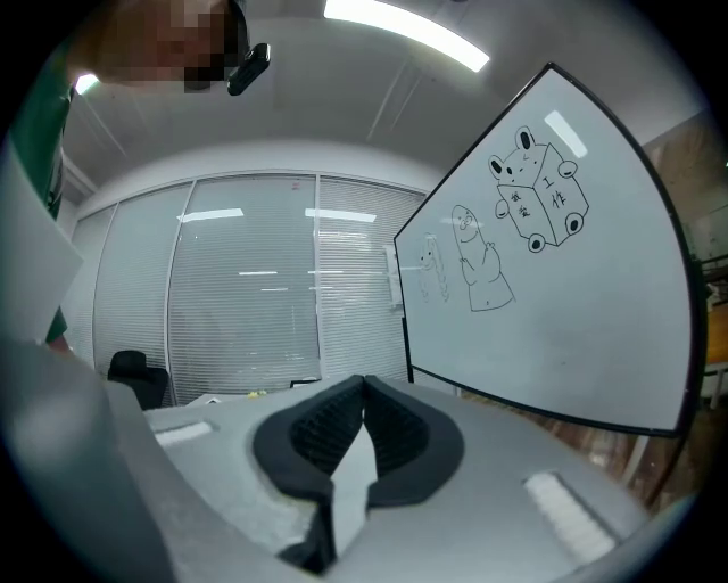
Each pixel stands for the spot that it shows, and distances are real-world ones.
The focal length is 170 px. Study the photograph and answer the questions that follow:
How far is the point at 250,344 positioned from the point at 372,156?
2.08 meters

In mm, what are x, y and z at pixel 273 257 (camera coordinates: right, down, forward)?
(-632, -217, 1097)

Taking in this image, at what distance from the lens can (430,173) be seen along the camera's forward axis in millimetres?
1847

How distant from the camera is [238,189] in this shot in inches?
43.40

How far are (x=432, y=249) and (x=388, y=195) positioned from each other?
3.405 feet

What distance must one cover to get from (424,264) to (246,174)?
159.4 centimetres

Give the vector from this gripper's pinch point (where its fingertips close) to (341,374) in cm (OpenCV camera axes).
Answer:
(-14.8, 51.8, 97.5)

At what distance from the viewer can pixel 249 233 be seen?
3.526 feet

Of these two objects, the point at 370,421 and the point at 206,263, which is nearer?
the point at 370,421

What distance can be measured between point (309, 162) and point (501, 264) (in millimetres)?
1720

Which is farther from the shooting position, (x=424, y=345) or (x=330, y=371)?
(x=330, y=371)

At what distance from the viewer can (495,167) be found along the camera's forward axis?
41.3 centimetres

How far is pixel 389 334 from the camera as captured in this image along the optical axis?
1.24 meters

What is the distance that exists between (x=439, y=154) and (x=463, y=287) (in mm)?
2520

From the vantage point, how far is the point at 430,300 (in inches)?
33.10

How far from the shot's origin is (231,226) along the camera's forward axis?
1.04 metres

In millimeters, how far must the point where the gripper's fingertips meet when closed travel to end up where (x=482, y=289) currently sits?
596

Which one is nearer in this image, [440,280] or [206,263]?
[440,280]

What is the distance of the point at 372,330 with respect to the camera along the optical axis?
3.968 ft

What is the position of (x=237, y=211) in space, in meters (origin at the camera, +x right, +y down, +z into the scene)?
(-0.978, -0.598, 1.072)

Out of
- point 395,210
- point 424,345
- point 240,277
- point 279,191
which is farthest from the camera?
point 395,210

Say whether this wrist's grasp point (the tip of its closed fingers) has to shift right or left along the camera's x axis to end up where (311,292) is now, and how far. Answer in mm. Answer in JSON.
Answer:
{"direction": "left", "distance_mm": 357}

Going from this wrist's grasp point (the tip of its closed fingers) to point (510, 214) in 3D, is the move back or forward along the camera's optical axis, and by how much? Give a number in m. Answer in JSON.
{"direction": "forward", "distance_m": 0.296}

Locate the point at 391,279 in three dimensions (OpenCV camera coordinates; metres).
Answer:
(0.210, -0.076, 1.322)

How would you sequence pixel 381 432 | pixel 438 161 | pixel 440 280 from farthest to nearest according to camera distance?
pixel 438 161
pixel 440 280
pixel 381 432

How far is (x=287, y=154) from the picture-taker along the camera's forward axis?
1.31 m

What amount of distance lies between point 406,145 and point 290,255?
82.17 inches
